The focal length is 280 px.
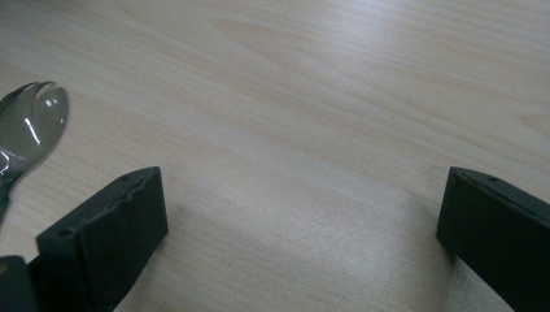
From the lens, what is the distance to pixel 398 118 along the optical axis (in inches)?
4.73

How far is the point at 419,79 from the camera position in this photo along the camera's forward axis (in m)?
0.130

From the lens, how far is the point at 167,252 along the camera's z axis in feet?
0.312

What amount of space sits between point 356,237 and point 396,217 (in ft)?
0.055

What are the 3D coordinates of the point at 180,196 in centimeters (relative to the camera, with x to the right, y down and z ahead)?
(-3.5, 1.5, 10.4)

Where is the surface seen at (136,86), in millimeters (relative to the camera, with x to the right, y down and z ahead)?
(-63, -32, 128)

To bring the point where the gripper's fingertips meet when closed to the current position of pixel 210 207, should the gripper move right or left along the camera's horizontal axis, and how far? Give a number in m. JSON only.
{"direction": "left", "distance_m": 0.032}

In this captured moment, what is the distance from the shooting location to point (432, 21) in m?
0.148

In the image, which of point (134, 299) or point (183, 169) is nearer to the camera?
point (134, 299)

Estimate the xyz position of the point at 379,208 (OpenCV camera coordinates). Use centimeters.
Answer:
(3.8, 1.9, 10.2)

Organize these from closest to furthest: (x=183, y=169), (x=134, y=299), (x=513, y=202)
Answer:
(x=513, y=202), (x=134, y=299), (x=183, y=169)

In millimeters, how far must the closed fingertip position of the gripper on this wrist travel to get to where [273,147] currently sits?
14

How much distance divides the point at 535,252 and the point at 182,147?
0.109m

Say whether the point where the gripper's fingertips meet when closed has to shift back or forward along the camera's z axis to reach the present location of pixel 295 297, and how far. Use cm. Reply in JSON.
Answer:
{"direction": "back", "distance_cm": 2.3}

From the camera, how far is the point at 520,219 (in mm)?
59

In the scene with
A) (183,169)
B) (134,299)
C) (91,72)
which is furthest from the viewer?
(91,72)

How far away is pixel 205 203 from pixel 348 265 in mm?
54

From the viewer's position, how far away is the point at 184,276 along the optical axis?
0.092 metres

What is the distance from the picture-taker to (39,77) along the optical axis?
0.428 ft

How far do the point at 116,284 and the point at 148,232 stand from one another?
1.4 cm

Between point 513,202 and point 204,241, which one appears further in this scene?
point 204,241

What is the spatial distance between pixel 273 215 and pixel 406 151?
2.34 inches

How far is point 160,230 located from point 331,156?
2.64 inches

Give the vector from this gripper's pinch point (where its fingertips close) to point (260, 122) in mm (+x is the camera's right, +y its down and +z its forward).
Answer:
(-15, -20, 7)

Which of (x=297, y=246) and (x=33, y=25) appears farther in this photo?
(x=33, y=25)

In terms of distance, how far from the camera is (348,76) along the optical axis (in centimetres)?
13.1

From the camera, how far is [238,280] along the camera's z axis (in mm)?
91
